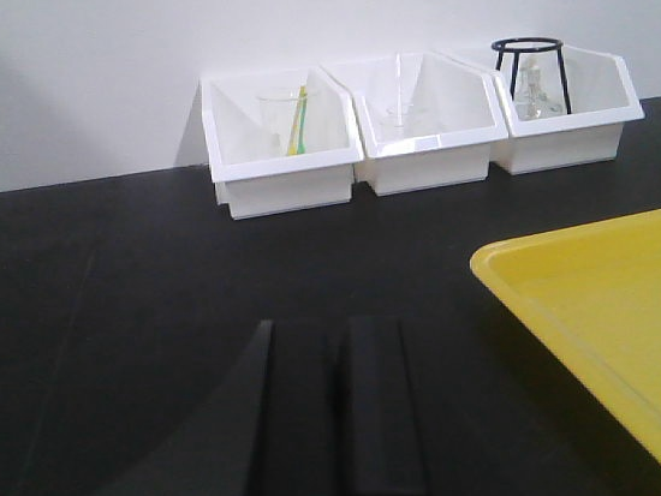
What is the depth value of the spot at pixel <3, 112>?
A. 1180 millimetres
B. 734 millimetres
B.

The spot at pixel <352, 9> to the spot at pixel <3, 112>, how far?
A. 229 millimetres
B. 460 millimetres
B.

State how much farther from the camera the spot at pixel <655, 107> is than the spot at pixel <639, 418>.
A. 576 millimetres
B. 1184 millimetres
C. 2436 millimetres
A.

What is the depth value of the spot at pixel <34, 163>?
A. 769 millimetres
B. 2829 millimetres
C. 1475 millimetres
A.

Can you tell if the spot at pixel <200, 229> is closer to the camera than the spot at pixel <352, 9>?
A. No
B. Yes
B.

How distant is the spot at pixel <200, 229> from the spot at pixel <34, 163>?
A. 155 millimetres
B. 304 millimetres
B.

